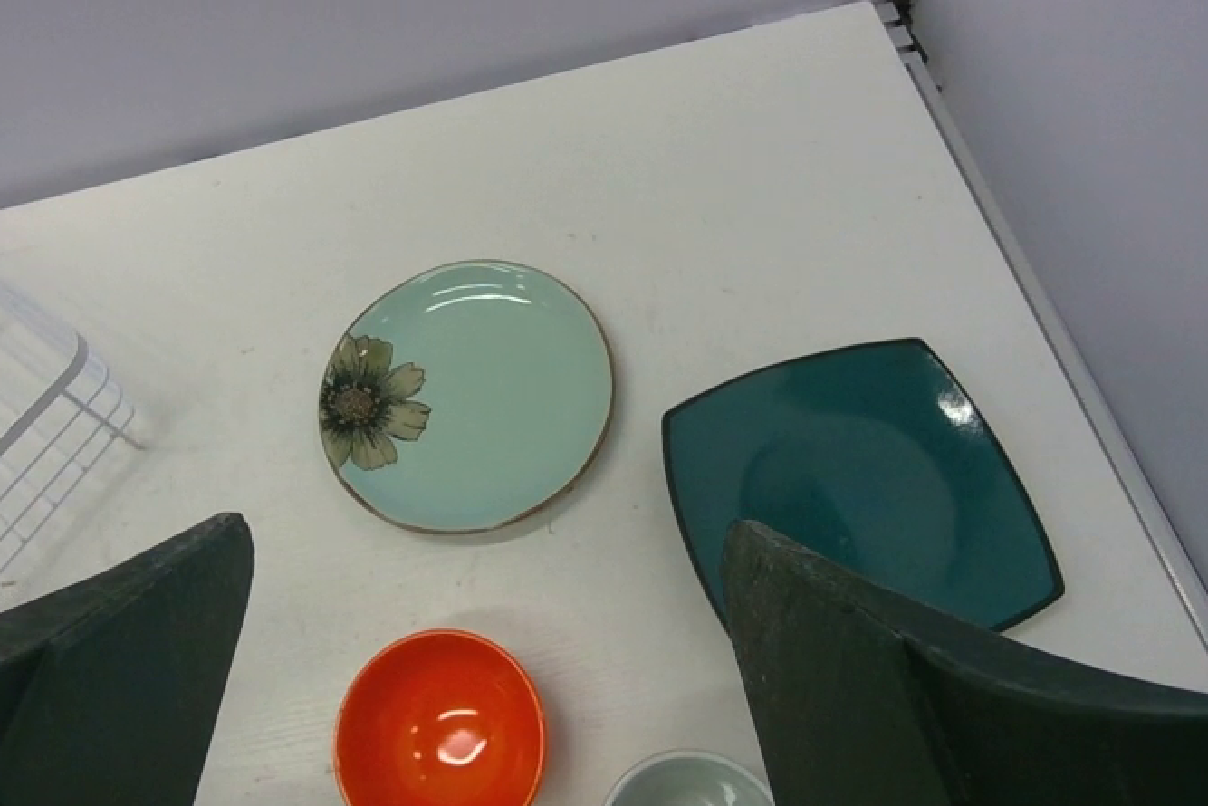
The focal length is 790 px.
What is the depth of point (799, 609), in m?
0.111
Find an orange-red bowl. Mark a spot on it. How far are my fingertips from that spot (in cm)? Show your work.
Where the fingertips would meet: pixel (483, 530), depth ≈ 14.9 cm
Orange-red bowl: pixel (439, 729), depth ≈ 43.3 cm
Ahead = object depth - fingertip depth = 43.3 - 14.9 = 28.4 cm
Right of the fingertips ≈ -3.0 cm
Down from the fingertips ≈ 14.5 cm
Straight-line distance = √(ahead² + right² + down²) = √(28.4² + (-3.0)² + 14.5²) = 32.0 cm
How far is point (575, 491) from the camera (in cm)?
50.0
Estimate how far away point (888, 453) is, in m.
0.455
